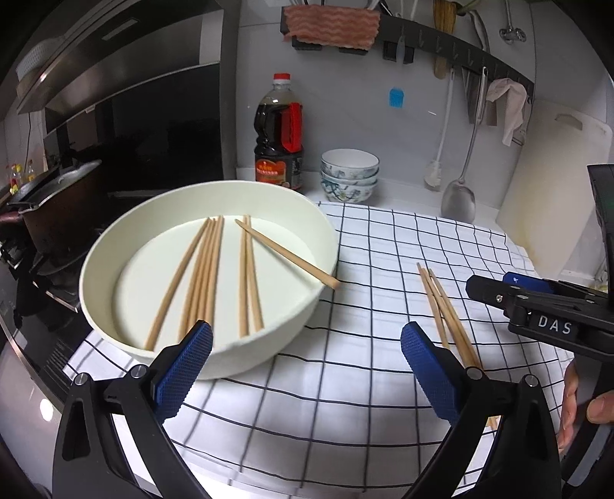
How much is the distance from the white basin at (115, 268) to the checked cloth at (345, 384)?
~303 mm
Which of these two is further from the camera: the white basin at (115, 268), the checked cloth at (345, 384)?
the white basin
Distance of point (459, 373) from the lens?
~64 mm
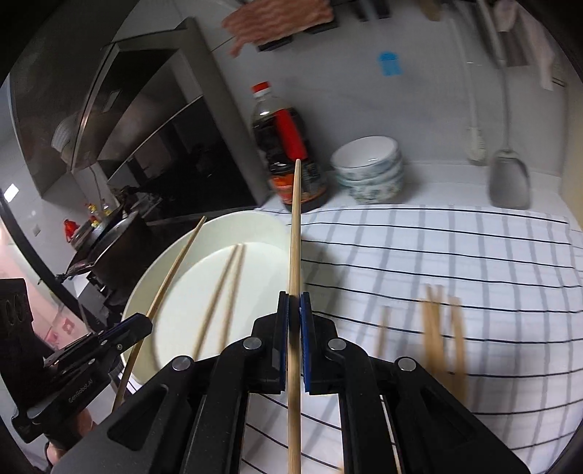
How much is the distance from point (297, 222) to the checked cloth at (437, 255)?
~208 mm
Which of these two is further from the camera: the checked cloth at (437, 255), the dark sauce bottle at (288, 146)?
the dark sauce bottle
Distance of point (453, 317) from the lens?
~187 mm
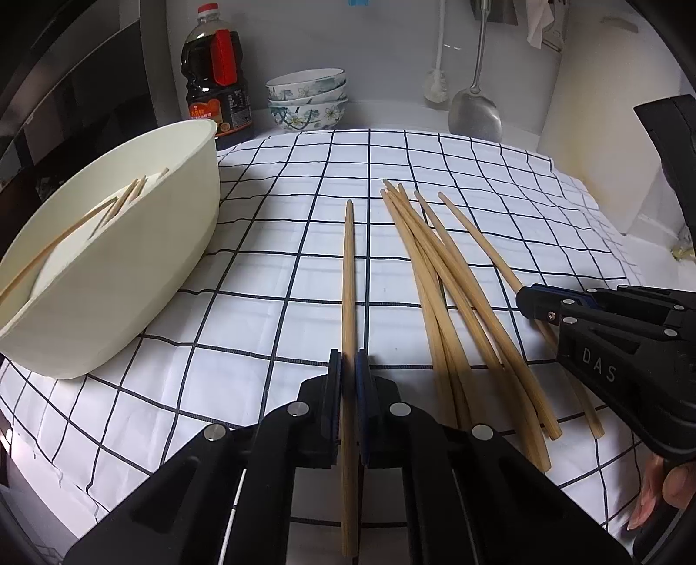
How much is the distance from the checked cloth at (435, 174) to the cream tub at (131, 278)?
~288 mm
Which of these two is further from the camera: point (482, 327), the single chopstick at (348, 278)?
the single chopstick at (348, 278)
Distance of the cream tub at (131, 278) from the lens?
~102 mm
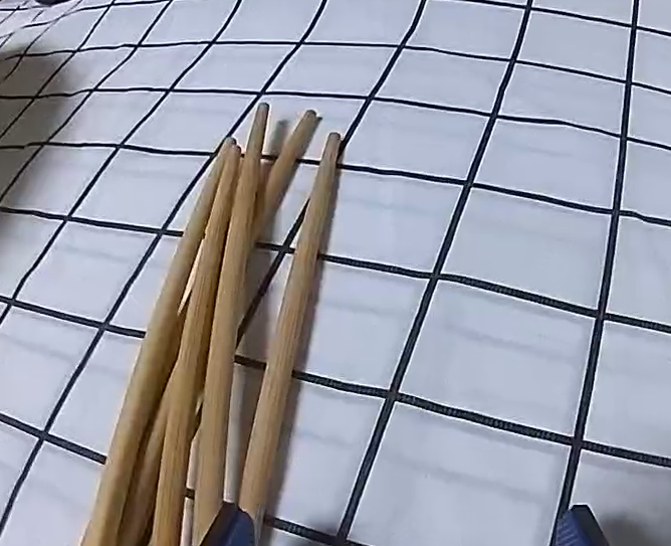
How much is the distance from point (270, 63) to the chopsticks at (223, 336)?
~145 mm
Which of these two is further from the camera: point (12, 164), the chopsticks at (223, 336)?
point (12, 164)
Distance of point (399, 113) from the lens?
~221 mm
